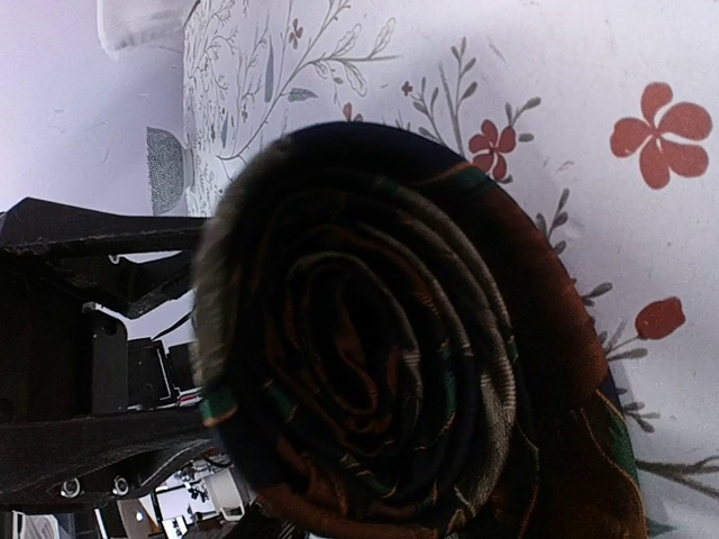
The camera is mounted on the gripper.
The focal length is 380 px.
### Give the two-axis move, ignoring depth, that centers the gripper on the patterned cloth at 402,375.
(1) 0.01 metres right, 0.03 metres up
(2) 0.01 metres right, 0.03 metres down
(1)

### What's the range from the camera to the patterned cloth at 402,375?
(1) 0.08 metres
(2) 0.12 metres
(1)

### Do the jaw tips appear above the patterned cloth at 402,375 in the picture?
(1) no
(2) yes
(1)

